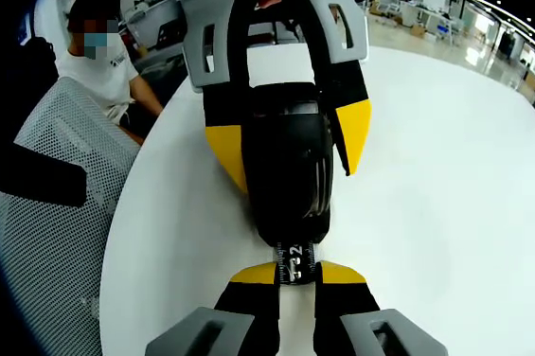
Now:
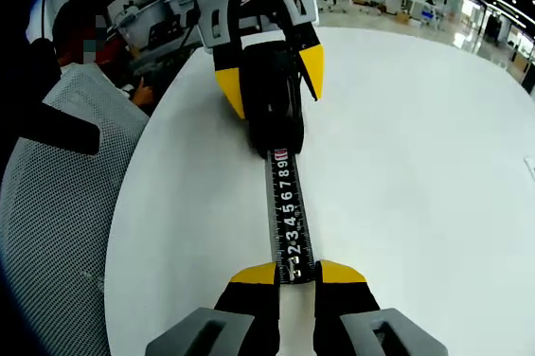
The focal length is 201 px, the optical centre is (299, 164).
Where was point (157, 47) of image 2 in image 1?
[166, 48]
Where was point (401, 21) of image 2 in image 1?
[417, 34]
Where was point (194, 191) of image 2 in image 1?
[190, 271]
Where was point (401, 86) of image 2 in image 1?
[437, 135]
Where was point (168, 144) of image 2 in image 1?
[158, 195]
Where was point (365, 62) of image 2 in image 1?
[396, 98]
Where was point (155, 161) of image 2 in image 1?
[144, 215]
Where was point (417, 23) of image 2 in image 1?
[432, 37]
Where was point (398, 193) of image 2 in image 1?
[424, 288]
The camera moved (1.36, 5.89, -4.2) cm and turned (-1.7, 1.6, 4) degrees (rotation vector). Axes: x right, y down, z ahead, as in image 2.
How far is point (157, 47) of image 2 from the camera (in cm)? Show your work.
Match in image 1: (166, 48)
Lens distortion: too large to triangulate
Depth by eye ≈ 77.9 cm
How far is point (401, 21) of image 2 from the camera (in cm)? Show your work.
Match in image 1: (417, 34)
Lens distortion: too large to triangulate
Depth by eye ≈ 276.8 cm
